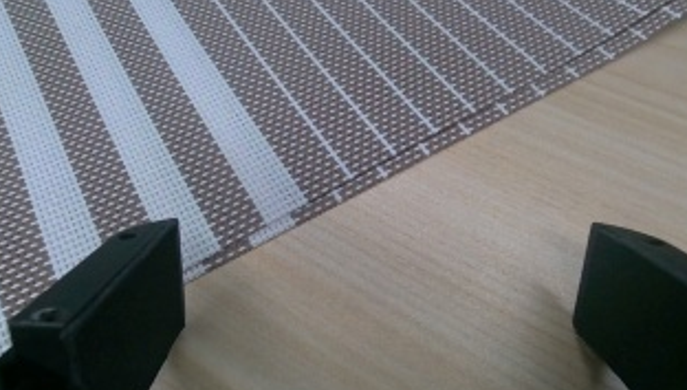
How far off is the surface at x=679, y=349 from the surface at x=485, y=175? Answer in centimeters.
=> 6.2
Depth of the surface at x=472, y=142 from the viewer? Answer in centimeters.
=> 12.5
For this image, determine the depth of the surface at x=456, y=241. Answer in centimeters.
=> 11.1
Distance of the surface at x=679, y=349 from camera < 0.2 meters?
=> Yes
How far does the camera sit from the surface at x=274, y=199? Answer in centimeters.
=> 11.6
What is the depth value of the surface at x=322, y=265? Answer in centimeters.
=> 10.8
